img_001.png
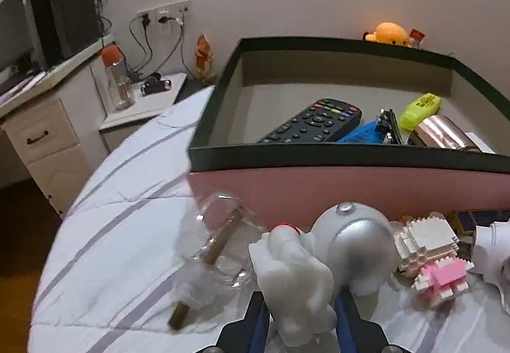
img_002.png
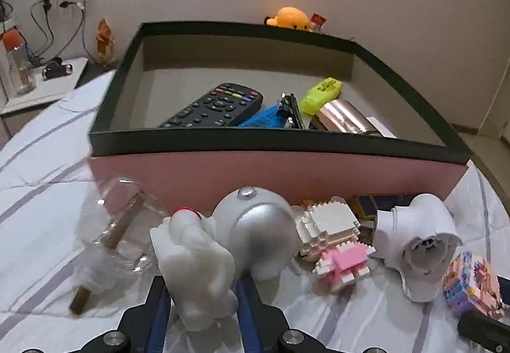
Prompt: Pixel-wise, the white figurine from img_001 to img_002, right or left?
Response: Left.

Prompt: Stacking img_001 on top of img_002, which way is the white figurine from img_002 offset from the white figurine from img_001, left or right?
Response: Left.

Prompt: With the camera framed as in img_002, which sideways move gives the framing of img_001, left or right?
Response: Left.

